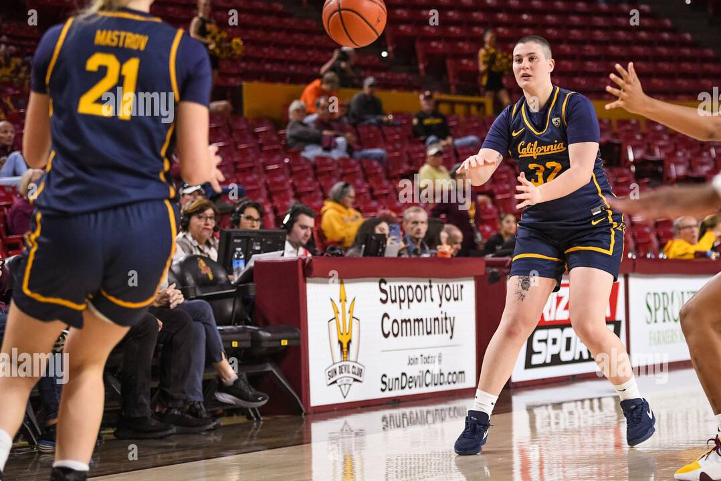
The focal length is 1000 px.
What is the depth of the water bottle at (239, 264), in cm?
796.5
